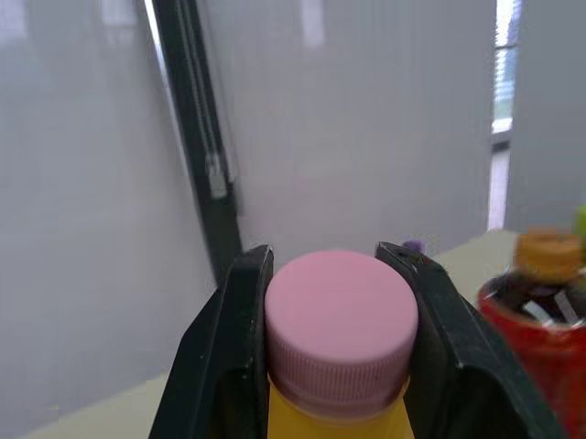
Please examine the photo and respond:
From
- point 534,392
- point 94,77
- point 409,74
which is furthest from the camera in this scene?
point 409,74

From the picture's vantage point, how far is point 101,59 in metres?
0.532

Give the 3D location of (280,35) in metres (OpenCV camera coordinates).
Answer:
(-0.024, -0.326, 0.631)

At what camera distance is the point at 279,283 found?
0.250 feet

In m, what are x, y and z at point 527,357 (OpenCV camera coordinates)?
(0.125, 0.073, 0.190)

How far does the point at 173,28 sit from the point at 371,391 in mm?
601

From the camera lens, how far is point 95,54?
52.6 cm

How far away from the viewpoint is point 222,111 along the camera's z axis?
614 mm

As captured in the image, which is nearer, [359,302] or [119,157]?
[359,302]

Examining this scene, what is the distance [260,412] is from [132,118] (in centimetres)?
60.6

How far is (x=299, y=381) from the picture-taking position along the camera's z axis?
6.7cm

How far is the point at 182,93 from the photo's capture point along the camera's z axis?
57.4 cm

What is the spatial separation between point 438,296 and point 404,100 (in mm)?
828

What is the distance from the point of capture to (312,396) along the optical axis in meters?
0.067

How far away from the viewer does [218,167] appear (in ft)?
2.088

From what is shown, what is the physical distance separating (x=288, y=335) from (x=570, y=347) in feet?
0.619

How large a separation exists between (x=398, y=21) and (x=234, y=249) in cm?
58.9

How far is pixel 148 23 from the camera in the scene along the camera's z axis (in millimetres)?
535

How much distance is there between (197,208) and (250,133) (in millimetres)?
171

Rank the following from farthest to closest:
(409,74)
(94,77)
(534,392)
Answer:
(409,74)
(94,77)
(534,392)

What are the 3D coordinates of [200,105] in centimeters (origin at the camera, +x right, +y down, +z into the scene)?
(-15.4, -18.8, 59.0)

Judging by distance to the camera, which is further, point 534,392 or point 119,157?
point 119,157
